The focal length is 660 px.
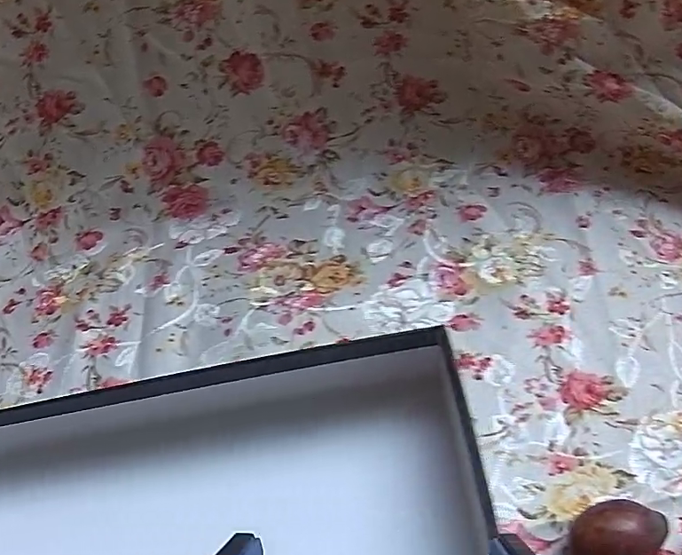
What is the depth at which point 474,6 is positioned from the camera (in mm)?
346

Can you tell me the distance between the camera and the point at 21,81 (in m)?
0.369

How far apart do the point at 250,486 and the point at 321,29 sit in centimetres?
26.6

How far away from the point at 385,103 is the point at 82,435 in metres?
0.260

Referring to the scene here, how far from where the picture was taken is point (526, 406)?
29.3 centimetres

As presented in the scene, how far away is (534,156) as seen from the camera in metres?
0.397

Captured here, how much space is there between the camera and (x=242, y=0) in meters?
0.369

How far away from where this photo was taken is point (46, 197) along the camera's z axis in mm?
399

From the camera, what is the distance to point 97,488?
285mm

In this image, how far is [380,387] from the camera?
28.8cm

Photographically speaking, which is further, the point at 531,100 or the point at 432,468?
the point at 531,100

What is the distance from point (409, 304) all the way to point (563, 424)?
0.099m

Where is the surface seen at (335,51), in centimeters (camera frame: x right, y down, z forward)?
(-0.5, -13.9, 39.2)

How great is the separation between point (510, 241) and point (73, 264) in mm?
264

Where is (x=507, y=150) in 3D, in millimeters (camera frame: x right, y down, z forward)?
(102, -81, 400)

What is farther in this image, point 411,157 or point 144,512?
point 411,157

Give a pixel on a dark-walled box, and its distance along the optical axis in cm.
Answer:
(461, 432), 24.9 cm
